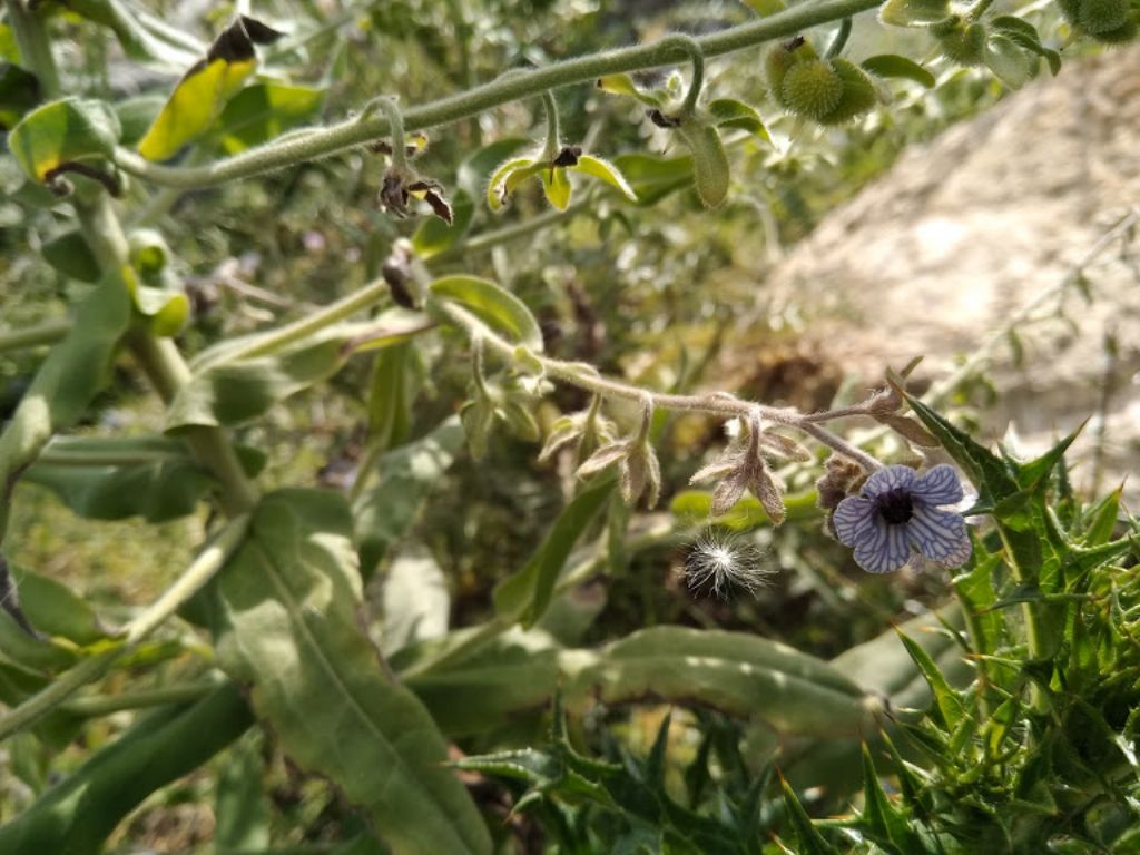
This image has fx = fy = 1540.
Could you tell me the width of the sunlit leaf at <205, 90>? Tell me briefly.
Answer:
Width-wise, the sunlit leaf at <205, 90> comes in at 5 mm.
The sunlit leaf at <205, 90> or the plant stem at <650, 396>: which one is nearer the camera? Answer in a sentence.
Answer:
The nearer to the camera, of the sunlit leaf at <205, 90> and the plant stem at <650, 396>, is the plant stem.
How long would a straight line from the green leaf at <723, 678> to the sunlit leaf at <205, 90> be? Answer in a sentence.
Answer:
The estimated distance from the sunlit leaf at <205, 90> to the green leaf at <723, 678> is 74 mm.
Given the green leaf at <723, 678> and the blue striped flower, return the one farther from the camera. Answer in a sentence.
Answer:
When the green leaf at <723, 678> and the blue striped flower are compared by camera distance, the farther is the green leaf.
